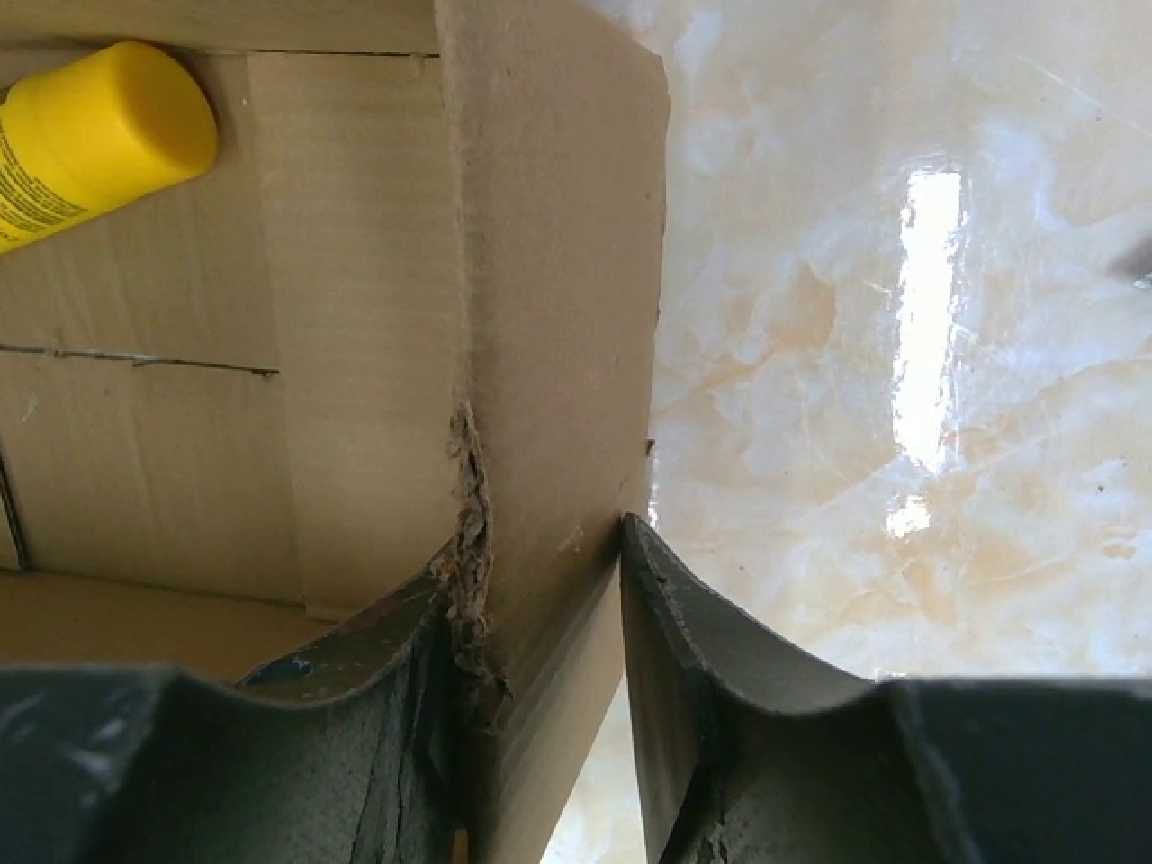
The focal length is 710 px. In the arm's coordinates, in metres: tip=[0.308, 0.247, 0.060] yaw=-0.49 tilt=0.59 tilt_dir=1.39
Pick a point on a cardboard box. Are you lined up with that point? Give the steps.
Cardboard box: at (357, 350)
Going straight down, the gripper lands at: (558, 533)
Gap right in the picture ≈ -0.064 m
Gap up in the picture ≈ 0.028 m
Picture right, in the arm's axes = (cos(yaw), sin(yaw)) = (cos(-0.49), sin(-0.49)) = (0.882, -0.471)
Picture up, in the arm's axes = (-sin(yaw), cos(yaw)) = (0.471, 0.882)
Move = gap right · picture right + gap up · picture up = -0.064 · (0.882, -0.471) + 0.028 · (0.471, 0.882) = (-0.043, 0.055) m
Target = tip + move = (0.308, 0.247) + (-0.043, 0.055) = (0.265, 0.302) m
Length of the move = √((-0.043)² + 0.055²) = 0.070 m
Lined up (within 0.02 m)? 0.070 ≥ 0.02, so no
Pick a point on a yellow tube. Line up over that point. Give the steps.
Yellow tube: at (101, 130)
Going straight down, the gripper lands at: (558, 533)
Gap right in the picture ≈ -0.101 m
Gap up in the picture ≈ 0.080 m
Picture right, in the arm's axes = (cos(yaw), sin(yaw)) = (cos(-0.49), sin(-0.49)) = (0.882, -0.471)
Picture up, in the arm's axes = (-sin(yaw), cos(yaw)) = (0.471, 0.882)
Move = gap right · picture right + gap up · picture up = -0.101 · (0.882, -0.471) + 0.080 · (0.471, 0.882) = (-0.051, 0.118) m
Target = tip + move = (0.308, 0.247) + (-0.051, 0.118) = (0.257, 0.365) m
Length of the move = √((-0.051)² + 0.118²) = 0.129 m
Lined up to begin with (within 0.02 m)? 0.129 ≥ 0.02, so no
